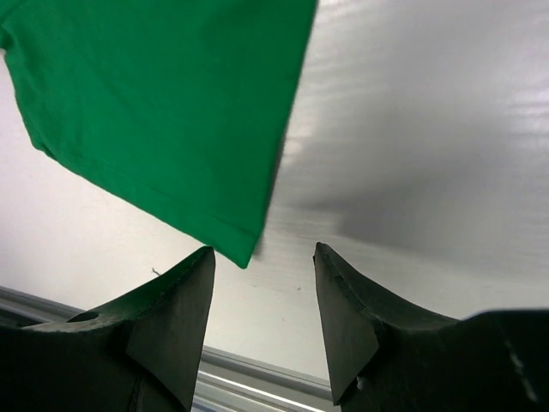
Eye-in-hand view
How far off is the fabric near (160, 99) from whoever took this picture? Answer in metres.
0.164 m
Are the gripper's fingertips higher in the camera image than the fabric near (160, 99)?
no
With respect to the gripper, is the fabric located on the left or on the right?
left
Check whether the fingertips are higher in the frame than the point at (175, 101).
no
